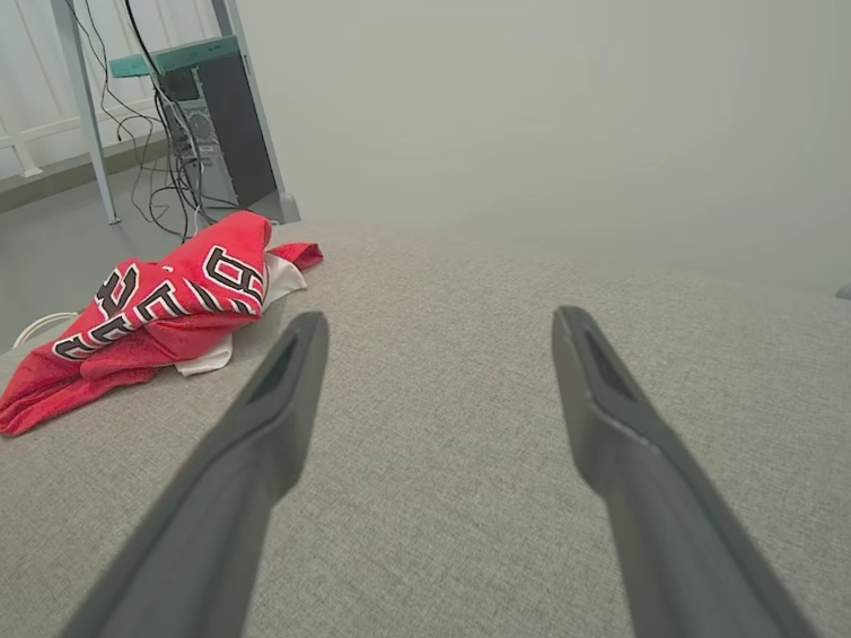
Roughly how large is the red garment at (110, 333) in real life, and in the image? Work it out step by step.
True span ≈ 17.4 cm
Endpoints: (9, 382), (264, 260)
Span in the image = √((264 − 9)² + (382 − 260)²) = 283 px
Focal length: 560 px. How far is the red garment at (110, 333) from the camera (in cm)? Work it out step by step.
Distance from the camera = focal length × true span ÷ span in the image = 560 × 17.4 ÷ 283 = 34.4 cm
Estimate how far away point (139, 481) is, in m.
0.28
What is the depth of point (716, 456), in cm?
23.4
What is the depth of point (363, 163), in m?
0.92
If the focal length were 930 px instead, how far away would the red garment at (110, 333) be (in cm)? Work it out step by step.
Distance from the camera = focal length × true span ÷ span in the image = 930 × 17.4 ÷ 283 = 57.2 cm
